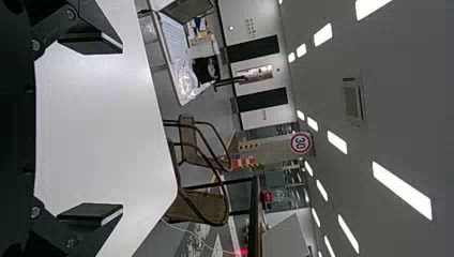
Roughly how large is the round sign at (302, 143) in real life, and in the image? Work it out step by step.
Actual size: about 45.5 cm
Edge pixels: (290, 143), (312, 143)
Size in pixels = 312 - 290 = 22 px
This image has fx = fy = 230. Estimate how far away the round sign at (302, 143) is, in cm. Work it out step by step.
Depth = focal length * actual size / size in pixels = 230 * 45.5 / 22 = 475.7 cm
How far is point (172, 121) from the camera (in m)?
1.89
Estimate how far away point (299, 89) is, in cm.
874.7
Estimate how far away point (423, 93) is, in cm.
231.9
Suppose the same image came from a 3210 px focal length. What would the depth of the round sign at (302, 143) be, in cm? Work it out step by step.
Depth = focal length * actual size / size in pixels = 3210 * 45.5 / 22 = 6638.9 cm
